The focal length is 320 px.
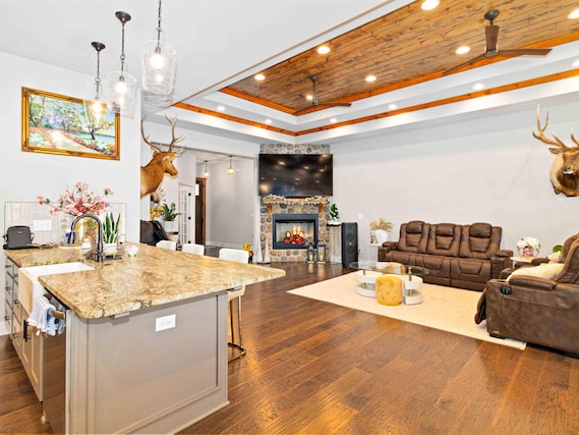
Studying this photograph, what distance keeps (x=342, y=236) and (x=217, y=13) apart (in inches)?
213

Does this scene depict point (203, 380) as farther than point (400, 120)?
No

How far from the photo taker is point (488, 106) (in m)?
5.31

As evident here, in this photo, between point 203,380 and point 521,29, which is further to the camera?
point 521,29

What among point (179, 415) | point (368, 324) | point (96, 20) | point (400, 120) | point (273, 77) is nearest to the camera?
point (179, 415)

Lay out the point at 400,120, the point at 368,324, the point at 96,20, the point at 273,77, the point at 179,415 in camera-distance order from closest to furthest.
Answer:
the point at 179,415
the point at 96,20
the point at 368,324
the point at 273,77
the point at 400,120

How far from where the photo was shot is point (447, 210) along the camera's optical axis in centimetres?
645

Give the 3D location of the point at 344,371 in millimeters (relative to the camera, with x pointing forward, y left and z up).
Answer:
(2620, -443, -1244)

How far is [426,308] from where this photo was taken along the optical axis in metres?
4.32

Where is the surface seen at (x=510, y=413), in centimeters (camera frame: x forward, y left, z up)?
(212, -142, -126)

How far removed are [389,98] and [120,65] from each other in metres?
4.24

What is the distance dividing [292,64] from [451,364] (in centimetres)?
407

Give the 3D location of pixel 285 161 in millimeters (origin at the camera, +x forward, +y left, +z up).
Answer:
(7950, 107, 1385)

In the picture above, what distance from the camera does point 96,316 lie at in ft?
4.26

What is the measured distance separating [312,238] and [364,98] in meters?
3.71

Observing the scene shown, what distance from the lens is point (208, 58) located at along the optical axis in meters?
3.38

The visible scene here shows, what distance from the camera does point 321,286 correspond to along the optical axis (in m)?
5.42

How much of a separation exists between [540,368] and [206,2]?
3999 mm

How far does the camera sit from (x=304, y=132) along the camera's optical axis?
787 cm

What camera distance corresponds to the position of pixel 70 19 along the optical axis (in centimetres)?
271

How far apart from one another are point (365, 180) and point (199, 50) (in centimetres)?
524

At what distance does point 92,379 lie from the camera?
1510mm

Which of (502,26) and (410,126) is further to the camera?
(410,126)
